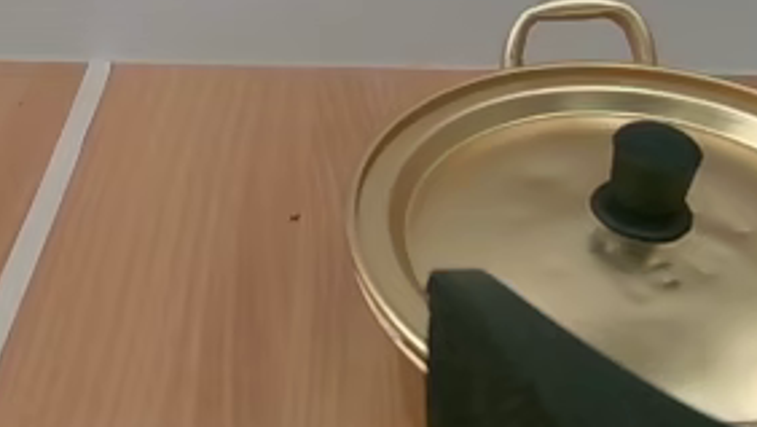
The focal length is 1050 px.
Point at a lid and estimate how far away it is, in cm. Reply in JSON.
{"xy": [707, 229], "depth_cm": 29.1}
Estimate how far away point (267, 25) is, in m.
0.51
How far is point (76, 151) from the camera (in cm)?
47.7
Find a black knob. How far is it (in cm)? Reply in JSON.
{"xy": [653, 162], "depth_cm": 28.3}
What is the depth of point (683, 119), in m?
0.35
